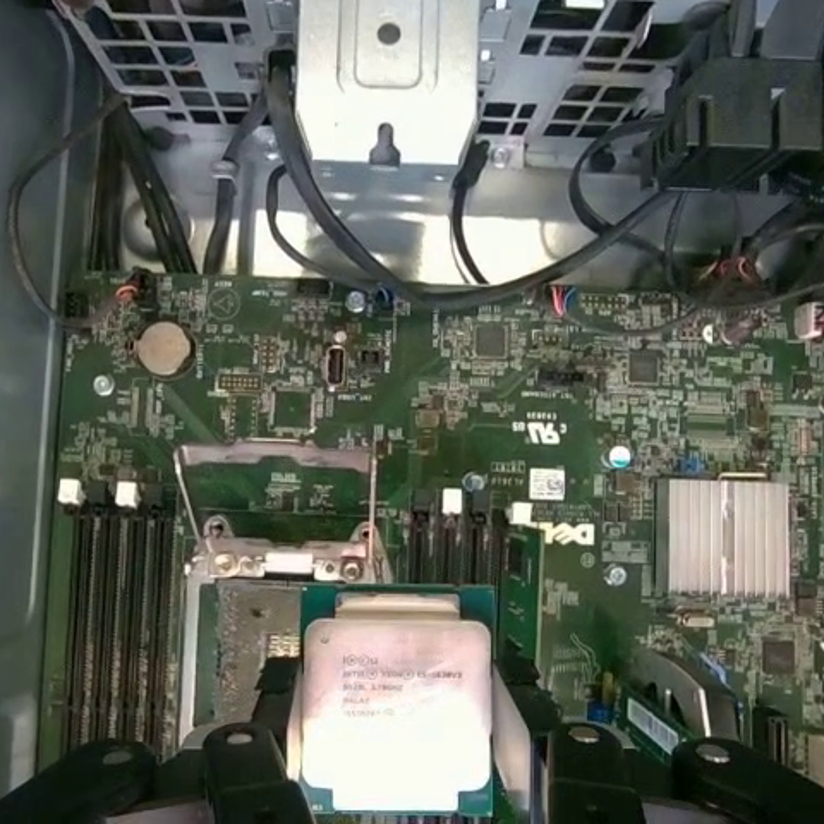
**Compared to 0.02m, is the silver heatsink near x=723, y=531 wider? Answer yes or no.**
Yes

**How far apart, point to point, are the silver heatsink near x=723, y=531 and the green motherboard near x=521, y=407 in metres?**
0.084m

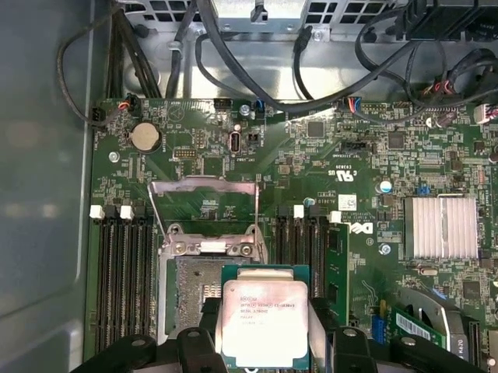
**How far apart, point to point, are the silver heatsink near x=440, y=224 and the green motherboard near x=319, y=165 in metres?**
0.091m

